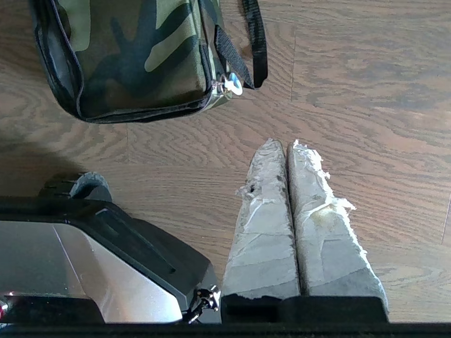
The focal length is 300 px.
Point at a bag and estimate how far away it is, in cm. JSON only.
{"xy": [141, 59], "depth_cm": 37.6}
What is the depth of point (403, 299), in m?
0.619
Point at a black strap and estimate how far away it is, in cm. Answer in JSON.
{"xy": [229, 55], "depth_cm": 41.3}
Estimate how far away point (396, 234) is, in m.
0.588
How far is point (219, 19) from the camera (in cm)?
40.9
